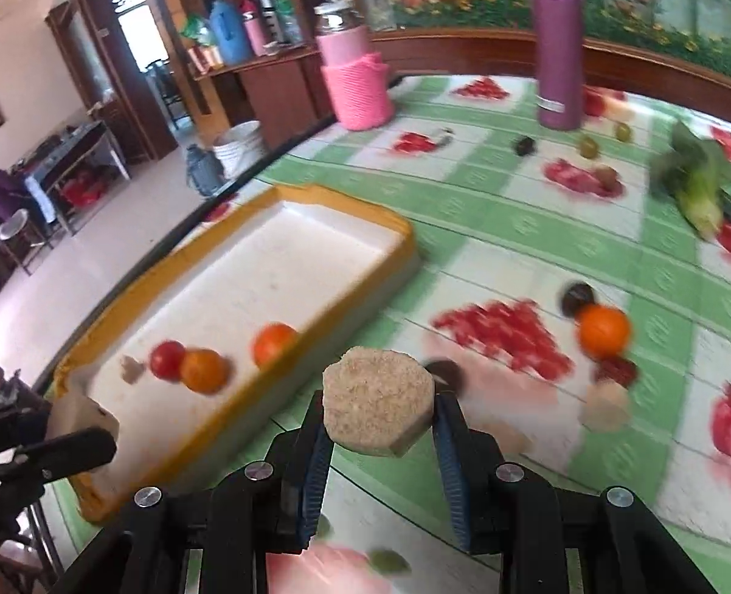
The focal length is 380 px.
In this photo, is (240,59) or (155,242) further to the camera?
(155,242)

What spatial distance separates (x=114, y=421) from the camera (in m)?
0.150

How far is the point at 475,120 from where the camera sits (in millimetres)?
435

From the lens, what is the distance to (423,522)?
16.3cm

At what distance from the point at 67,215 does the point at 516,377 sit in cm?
444.3

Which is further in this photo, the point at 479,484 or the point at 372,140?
the point at 372,140

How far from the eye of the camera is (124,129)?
3.038m

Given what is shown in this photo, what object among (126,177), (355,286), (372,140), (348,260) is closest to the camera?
(355,286)

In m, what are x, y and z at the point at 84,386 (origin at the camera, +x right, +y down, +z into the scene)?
(-0.268, 0.083, 0.274)

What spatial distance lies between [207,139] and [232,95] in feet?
1.477

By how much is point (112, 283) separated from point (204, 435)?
2200 mm

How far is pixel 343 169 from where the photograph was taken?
41.0 centimetres

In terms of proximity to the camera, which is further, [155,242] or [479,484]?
[155,242]

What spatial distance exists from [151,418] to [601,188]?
0.439 m

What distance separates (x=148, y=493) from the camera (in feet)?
0.211

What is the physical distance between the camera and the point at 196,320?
0.300m

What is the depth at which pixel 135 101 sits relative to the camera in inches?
109.15

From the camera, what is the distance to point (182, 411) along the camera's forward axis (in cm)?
23.9

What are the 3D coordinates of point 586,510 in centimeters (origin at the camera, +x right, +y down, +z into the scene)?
(4.7, 4.6, 6.0)

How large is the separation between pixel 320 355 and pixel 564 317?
16.0cm

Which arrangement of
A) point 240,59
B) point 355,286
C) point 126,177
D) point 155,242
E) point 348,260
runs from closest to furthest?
point 355,286, point 348,260, point 240,59, point 155,242, point 126,177

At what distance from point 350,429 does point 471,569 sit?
0.119 metres

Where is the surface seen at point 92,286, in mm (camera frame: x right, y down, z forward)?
(-1749, -79, 1933)
